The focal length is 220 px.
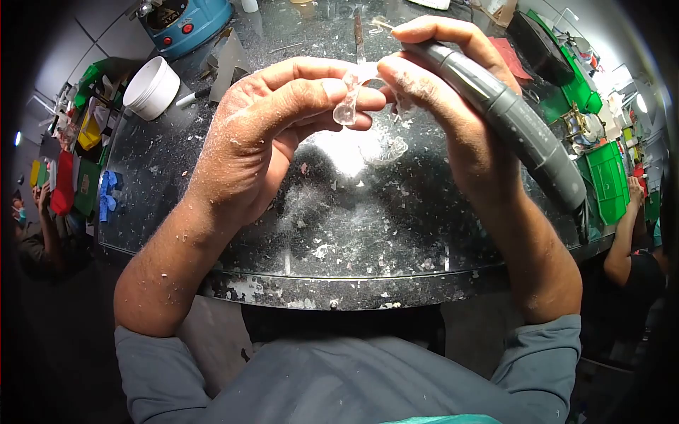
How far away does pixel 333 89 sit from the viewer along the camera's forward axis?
106mm

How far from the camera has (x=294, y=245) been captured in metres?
0.20

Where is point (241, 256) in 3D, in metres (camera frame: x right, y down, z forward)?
(-0.104, 0.049, 0.196)

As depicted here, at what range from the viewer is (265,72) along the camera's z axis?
116 millimetres

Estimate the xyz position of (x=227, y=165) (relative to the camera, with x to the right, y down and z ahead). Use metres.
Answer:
(-0.062, -0.022, 0.101)

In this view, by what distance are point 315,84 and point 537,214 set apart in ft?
0.60

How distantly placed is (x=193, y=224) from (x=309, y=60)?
13.1 centimetres

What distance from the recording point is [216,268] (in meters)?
0.20

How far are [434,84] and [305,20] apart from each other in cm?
30.6

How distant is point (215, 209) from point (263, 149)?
4.9 cm

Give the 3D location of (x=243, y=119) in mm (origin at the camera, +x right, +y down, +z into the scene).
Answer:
(-50, -43, 93)

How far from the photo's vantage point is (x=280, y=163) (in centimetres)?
16.0

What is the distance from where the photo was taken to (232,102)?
110mm

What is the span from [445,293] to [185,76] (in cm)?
48.1

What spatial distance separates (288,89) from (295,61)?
1.81 inches

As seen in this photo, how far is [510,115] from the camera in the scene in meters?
0.08

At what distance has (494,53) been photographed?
0.263ft

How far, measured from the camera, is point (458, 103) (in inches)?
3.79
